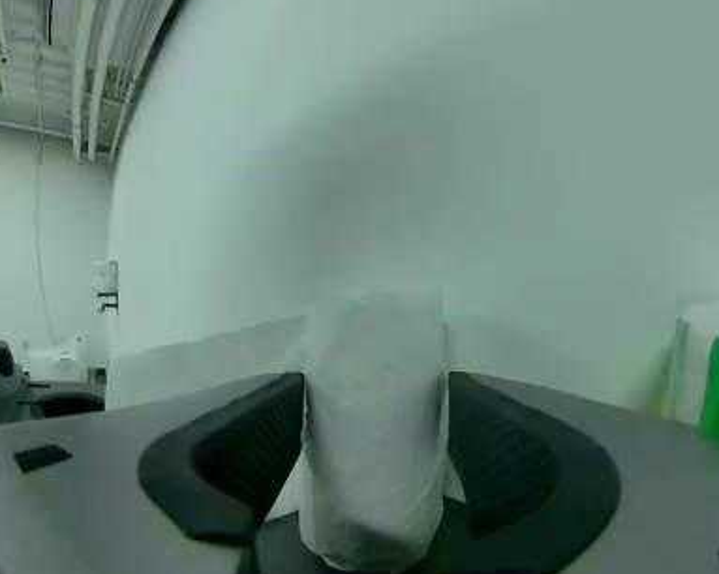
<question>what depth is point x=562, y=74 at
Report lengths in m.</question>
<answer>0.077m.</answer>
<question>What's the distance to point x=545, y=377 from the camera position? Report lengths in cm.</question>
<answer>9.6cm.</answer>
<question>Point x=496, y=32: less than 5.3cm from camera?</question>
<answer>Nope.</answer>
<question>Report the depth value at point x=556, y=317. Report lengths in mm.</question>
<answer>93mm.</answer>
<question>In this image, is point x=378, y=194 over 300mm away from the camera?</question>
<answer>Nope.</answer>
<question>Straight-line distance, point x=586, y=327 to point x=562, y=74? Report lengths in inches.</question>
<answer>3.9in.</answer>
